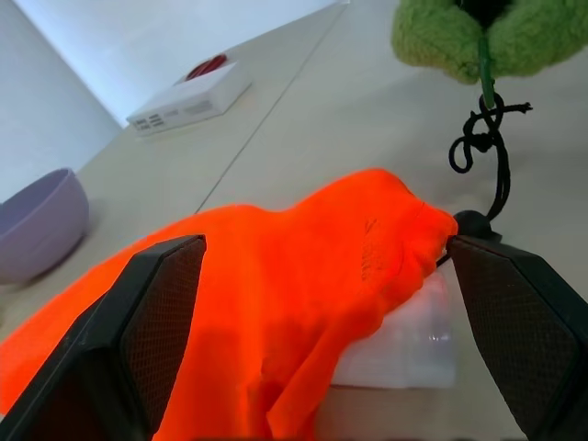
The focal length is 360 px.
Prompt: How far apart, point to point, are the spot at pixel (341, 407) and the spot at pixel (276, 398)? Give it in millimeters.
Response: 30 mm

Prompt: Check the photo: how much farther is the spot at pixel (341, 407) than the spot at pixel (139, 256)?
(1) 90 mm
(2) 49 mm
Response: 2

Prompt: The spot at pixel (93, 134) or the spot at pixel (372, 254): which one is nearer the camera?
(1) the spot at pixel (372, 254)
(2) the spot at pixel (93, 134)
Response: 1

Prompt: Along the optical axis, what's the offset from the spot at pixel (138, 262) to the spot at pixel (396, 183)?
(1) 69 mm
(2) 33 mm
Response: 1

Prompt: Could you estimate how far the spot at pixel (276, 398) is from the camera?
(1) 512 mm
(2) 237 mm
(3) 110 mm
(4) 1106 mm
Response: 3

